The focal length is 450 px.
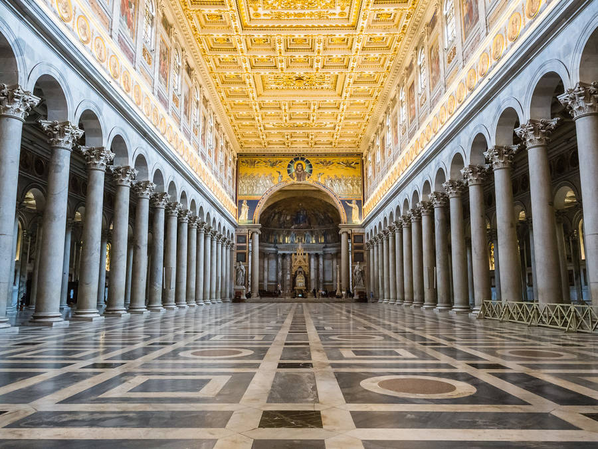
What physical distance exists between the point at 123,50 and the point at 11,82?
745 cm

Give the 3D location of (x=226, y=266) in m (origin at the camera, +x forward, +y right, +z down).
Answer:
(43.16, -6.93, 4.02)

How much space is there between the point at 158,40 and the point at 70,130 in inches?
417

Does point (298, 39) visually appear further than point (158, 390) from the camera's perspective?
Yes

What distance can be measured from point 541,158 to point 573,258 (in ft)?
55.0

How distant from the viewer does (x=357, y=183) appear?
45562mm

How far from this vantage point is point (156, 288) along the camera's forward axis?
21719 millimetres

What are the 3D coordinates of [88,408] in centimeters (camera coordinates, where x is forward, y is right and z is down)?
(363, -170, 149)

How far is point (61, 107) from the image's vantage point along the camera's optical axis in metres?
13.0

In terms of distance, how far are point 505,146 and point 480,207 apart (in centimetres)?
300

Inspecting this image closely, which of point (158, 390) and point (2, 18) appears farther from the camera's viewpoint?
point (2, 18)

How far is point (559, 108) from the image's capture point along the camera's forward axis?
18328 millimetres

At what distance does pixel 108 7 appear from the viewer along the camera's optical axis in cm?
1585

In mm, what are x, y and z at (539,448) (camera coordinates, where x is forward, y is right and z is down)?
(2672, 1433, 1332)

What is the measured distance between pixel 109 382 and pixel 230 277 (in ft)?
132

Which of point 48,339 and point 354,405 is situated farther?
point 48,339

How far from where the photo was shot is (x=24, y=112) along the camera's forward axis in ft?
35.9

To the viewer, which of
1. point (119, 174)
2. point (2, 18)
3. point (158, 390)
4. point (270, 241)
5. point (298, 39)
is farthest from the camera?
point (270, 241)

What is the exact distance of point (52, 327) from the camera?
39.1 feet

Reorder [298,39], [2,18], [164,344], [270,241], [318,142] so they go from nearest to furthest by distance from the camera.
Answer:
[164,344] → [2,18] → [298,39] → [318,142] → [270,241]

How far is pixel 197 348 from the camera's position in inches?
292

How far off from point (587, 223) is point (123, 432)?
1112 cm

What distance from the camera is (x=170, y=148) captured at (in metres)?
22.4
